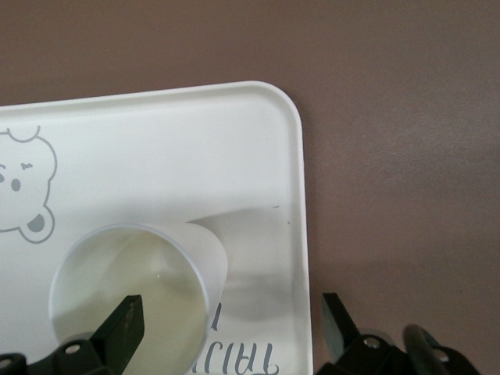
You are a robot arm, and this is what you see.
If a hand at the photo's centre retreats from the cup near (174, 266), does it go left or right? Answer: right
If this photo were placed immediately to the left of another photo, would the cup near (174, 266) be closer to the join than to this photo's outer edge? Answer: no
